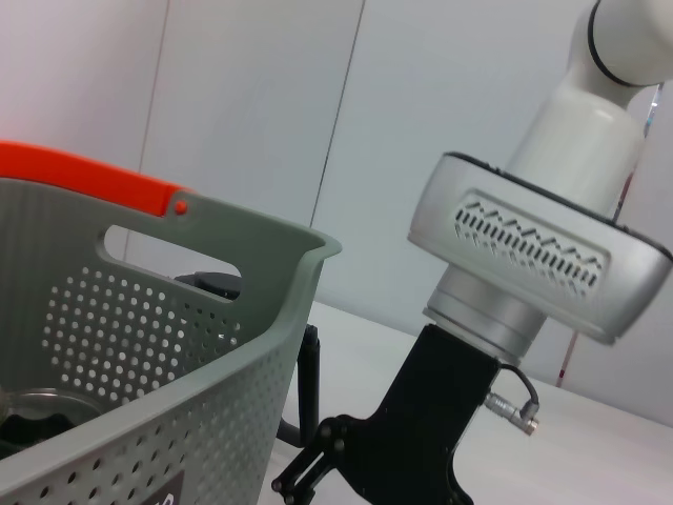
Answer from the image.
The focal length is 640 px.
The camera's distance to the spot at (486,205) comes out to 29.2cm.
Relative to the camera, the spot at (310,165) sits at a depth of 89.9cm.
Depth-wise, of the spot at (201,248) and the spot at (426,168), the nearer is the spot at (201,248).
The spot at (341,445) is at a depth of 33.8cm.
